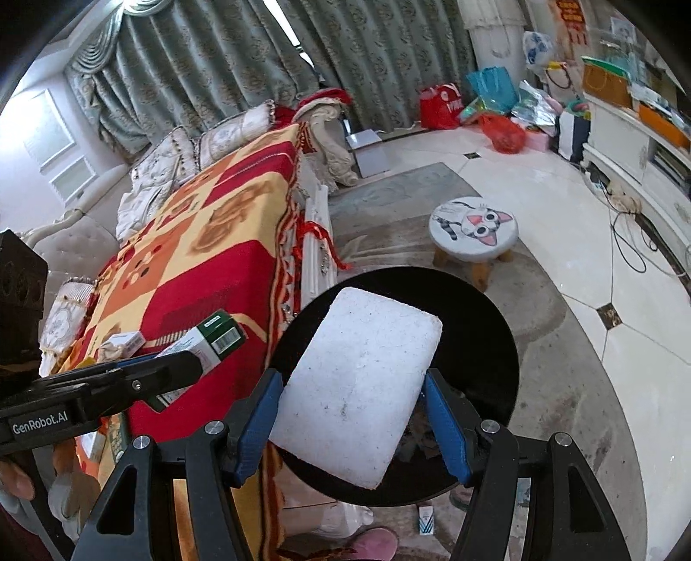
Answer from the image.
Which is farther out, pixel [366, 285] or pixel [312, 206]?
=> Pixel [312, 206]
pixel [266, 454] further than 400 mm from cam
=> No
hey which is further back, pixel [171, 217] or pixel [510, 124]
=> Pixel [510, 124]
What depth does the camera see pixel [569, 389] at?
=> Around 468 mm
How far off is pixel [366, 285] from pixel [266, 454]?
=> Around 184 mm
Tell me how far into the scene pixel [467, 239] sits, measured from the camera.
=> Around 644 mm
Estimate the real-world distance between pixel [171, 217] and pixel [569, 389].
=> Around 1222 mm
